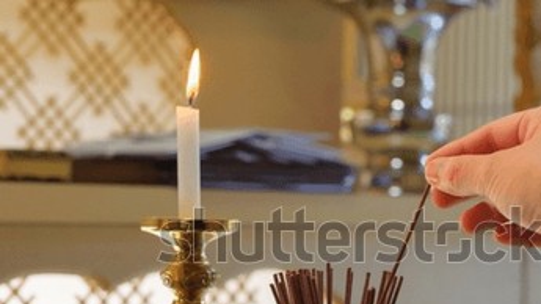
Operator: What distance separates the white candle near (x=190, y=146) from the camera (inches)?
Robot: 51.8 inches
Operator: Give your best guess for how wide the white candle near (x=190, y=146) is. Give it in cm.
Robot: 1.6 centimetres
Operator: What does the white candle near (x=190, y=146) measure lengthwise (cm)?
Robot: 12.3 centimetres
